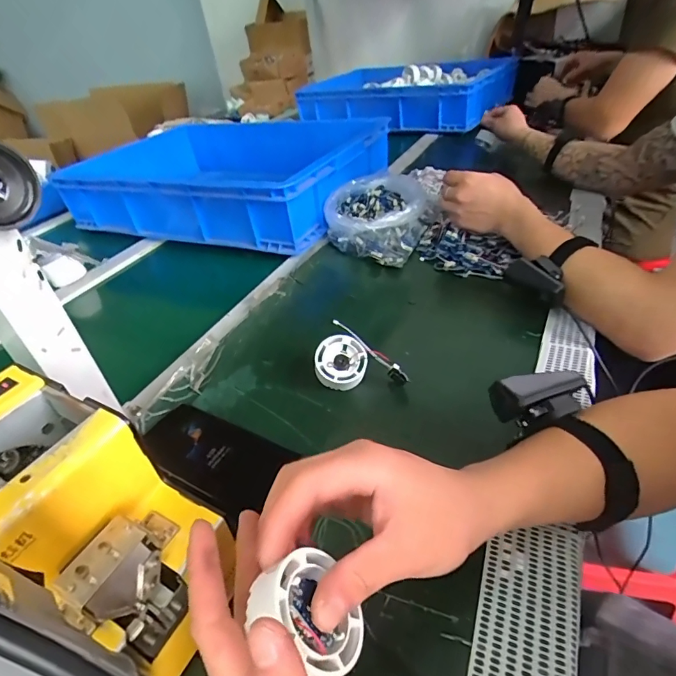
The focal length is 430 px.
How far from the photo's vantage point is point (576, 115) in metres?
0.925

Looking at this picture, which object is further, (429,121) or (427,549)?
(429,121)

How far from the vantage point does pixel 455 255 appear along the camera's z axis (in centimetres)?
64.7

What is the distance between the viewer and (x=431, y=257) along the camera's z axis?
0.668m

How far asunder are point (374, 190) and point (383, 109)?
1.992 ft

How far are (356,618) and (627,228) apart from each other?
1160mm

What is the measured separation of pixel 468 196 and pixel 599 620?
1.688 feet

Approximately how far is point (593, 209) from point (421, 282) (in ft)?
1.283

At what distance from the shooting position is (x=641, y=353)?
0.470m

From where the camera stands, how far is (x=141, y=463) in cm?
27.4

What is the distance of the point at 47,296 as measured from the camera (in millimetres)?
343

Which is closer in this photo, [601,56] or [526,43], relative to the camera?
[601,56]

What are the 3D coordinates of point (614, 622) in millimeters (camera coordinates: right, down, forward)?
(262, 269, 409)

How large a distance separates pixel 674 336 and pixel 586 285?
9.8 cm

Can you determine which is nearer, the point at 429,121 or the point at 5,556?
the point at 5,556

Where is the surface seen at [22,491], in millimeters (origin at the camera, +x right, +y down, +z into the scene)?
(-163, 79, 223)

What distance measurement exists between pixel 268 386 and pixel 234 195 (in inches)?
13.91

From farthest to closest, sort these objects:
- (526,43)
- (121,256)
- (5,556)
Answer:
1. (526,43)
2. (121,256)
3. (5,556)

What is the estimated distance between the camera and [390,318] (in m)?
0.582

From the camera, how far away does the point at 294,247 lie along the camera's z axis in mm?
703

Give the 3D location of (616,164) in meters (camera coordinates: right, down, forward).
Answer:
(0.504, -0.314, 0.779)

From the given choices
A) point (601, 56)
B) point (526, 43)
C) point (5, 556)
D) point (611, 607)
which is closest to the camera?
point (5, 556)

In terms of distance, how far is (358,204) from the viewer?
0.787 m
